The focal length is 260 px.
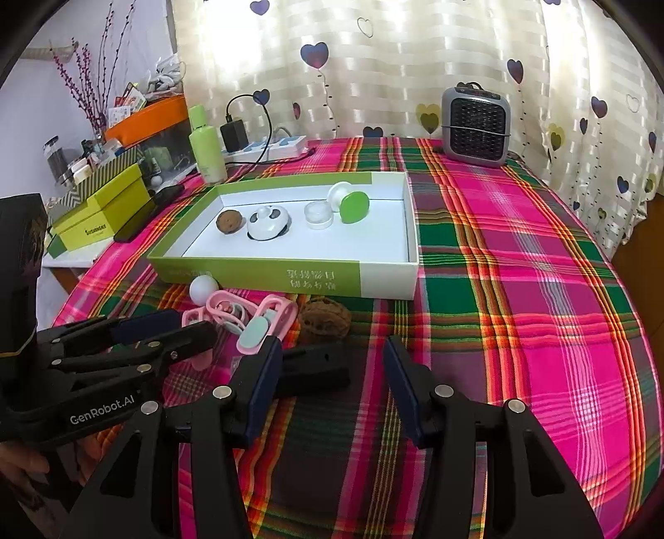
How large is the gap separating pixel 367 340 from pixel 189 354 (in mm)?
109

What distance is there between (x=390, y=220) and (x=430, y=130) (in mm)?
405

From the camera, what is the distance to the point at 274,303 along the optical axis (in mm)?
168

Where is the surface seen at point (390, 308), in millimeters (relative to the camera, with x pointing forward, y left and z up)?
(172, -42, -21)

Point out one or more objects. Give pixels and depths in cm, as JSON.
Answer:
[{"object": "walnut", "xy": [324, 321], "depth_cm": 14.6}]

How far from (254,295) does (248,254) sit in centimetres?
5.7

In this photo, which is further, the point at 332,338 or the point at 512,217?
the point at 512,217

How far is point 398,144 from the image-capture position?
44.2 cm

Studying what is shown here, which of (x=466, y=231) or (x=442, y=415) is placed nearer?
(x=442, y=415)

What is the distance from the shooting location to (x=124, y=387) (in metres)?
0.070

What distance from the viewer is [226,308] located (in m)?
0.176

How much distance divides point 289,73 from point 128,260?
510 mm

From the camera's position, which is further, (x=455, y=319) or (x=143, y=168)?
(x=143, y=168)

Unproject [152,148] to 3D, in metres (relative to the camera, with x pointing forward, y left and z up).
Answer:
(0.469, 0.449, 0.329)

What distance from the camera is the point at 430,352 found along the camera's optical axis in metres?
0.144

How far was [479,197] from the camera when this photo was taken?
0.874ft

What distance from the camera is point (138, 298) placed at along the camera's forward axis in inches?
8.54

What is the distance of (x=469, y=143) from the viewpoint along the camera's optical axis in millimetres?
322
